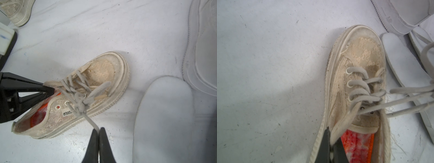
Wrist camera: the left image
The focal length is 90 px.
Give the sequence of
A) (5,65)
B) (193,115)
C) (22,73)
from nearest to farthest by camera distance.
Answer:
(193,115) < (22,73) < (5,65)

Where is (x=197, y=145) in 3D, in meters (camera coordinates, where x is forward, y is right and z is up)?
(0.161, 0.140, -0.094)

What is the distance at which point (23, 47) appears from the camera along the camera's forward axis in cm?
32.8

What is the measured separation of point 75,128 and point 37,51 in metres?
0.291

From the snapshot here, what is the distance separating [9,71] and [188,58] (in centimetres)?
53.0

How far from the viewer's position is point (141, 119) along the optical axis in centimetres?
18.1

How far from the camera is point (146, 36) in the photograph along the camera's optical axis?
24.0cm

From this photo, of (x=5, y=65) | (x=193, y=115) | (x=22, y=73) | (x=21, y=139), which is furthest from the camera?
(x=5, y=65)

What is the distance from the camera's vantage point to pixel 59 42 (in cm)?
29.5

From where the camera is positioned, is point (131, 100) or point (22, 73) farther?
point (22, 73)

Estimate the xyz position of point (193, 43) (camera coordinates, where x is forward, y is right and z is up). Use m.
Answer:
(0.190, 0.159, 0.066)

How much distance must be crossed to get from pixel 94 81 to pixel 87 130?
10.0 cm

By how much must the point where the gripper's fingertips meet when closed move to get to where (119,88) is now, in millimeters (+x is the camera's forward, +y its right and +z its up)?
(84, 30, 38)

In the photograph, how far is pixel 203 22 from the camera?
0.172m

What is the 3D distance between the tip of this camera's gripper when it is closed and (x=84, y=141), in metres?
0.124

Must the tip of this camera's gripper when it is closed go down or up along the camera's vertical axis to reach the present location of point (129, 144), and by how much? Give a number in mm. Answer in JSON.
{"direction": "down", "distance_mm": 59}

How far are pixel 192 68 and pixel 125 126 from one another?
0.148 meters

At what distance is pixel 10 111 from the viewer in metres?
0.131

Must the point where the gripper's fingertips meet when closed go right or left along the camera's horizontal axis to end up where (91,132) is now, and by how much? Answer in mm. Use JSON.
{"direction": "left", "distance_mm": 29}

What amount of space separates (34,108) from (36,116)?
16 millimetres

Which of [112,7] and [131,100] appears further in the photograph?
[112,7]

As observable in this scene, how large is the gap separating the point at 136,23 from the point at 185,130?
248mm

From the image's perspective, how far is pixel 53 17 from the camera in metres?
0.346

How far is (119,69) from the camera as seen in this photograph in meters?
0.186

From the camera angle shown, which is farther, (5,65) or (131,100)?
(5,65)

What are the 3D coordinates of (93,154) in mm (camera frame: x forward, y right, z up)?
(61, -11, -46)

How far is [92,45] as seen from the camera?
26.3 centimetres
